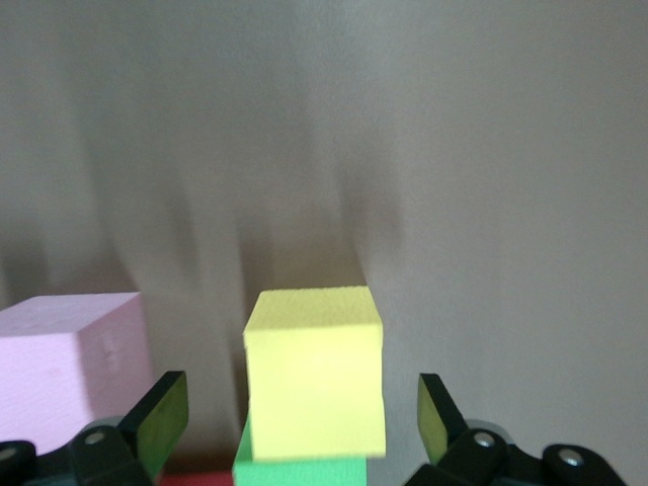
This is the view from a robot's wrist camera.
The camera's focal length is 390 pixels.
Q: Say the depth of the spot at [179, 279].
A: roughly 21.9 centimetres
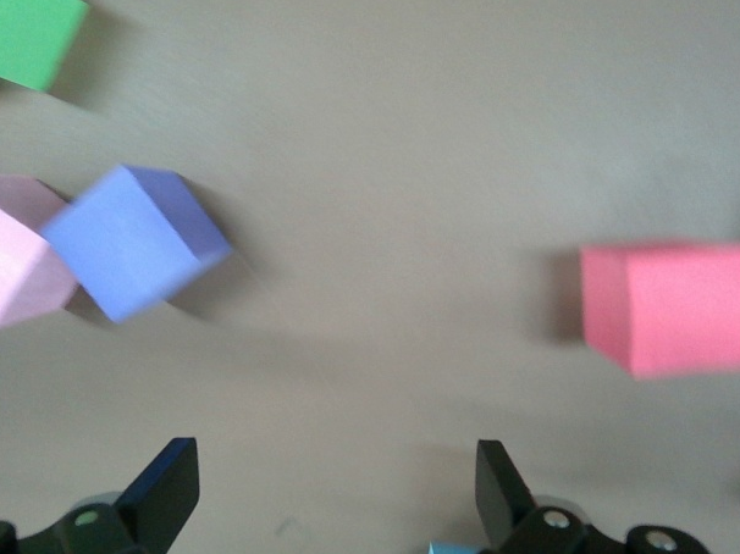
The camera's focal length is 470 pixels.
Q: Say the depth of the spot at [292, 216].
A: roughly 29.9 centimetres
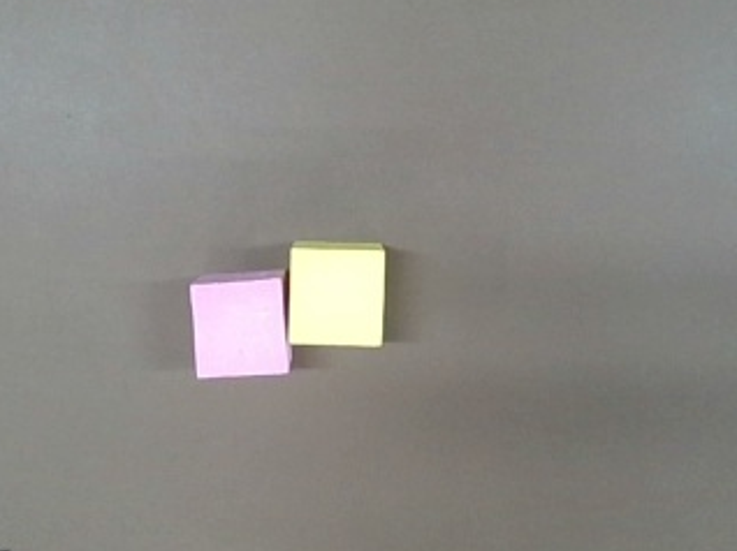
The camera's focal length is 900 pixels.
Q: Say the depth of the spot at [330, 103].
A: roughly 62.0 centimetres
